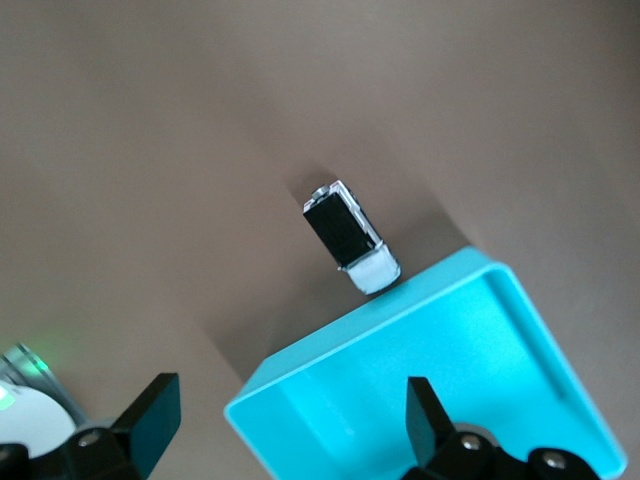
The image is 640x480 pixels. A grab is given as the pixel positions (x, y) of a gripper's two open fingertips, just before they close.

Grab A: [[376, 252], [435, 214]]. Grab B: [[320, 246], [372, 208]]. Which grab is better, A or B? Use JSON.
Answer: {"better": "B", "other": "finger_hits_object"}

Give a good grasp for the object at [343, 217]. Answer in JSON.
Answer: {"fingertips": [[325, 253], [380, 218]]}

